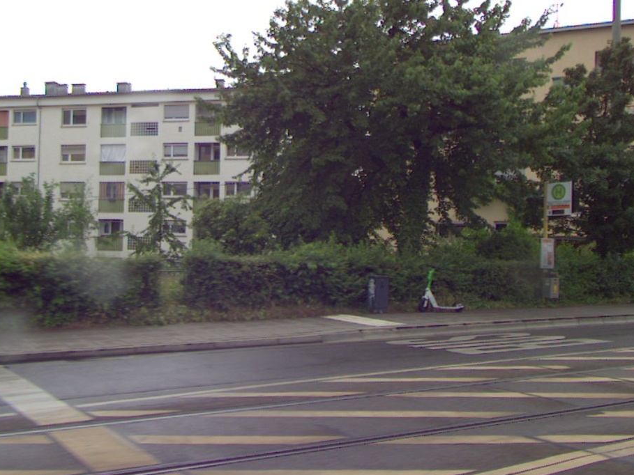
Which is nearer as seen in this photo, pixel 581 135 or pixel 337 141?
pixel 337 141

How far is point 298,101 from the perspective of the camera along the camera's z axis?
1889cm

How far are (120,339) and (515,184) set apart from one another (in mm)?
18844

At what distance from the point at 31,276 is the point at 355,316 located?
655 cm

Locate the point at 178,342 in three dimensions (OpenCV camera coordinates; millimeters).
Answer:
(-2277, 1649, 11046)

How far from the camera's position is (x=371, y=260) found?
1781cm

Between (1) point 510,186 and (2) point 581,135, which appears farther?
(2) point 581,135

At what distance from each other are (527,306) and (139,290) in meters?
10.1

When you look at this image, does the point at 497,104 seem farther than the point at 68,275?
Yes

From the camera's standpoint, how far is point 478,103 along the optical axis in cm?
1939

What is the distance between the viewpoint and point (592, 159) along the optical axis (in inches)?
961

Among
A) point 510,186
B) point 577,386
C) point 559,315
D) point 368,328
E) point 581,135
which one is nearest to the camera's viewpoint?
point 577,386

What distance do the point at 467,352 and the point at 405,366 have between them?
6.96 ft

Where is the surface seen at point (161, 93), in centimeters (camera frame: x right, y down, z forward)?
(-1156, -1025, 4976)

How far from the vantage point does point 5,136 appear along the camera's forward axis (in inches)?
2014

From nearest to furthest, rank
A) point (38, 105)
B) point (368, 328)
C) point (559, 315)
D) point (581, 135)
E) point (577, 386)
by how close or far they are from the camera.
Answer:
1. point (577, 386)
2. point (368, 328)
3. point (559, 315)
4. point (581, 135)
5. point (38, 105)

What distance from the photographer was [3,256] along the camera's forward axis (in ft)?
38.0

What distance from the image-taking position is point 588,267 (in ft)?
76.9

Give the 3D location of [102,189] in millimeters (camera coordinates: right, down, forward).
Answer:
(-16336, -3496, 50456)

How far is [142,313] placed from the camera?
13.1 m

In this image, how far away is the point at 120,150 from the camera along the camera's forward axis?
5047 cm

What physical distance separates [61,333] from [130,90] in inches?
1671

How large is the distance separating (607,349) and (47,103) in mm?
48334
